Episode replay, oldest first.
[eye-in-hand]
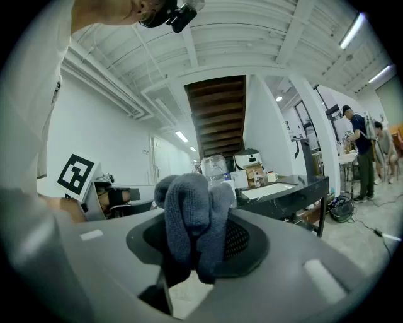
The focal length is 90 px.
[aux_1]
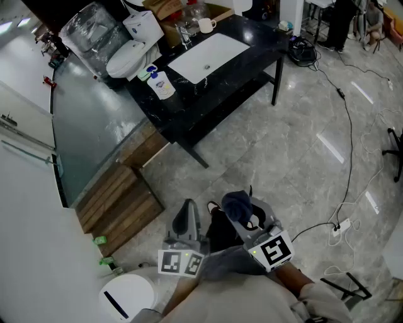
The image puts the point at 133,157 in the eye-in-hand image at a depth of 5.8 ft.
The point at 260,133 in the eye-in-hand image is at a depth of 5.8 ft.
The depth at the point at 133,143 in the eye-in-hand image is 6.0 ft.
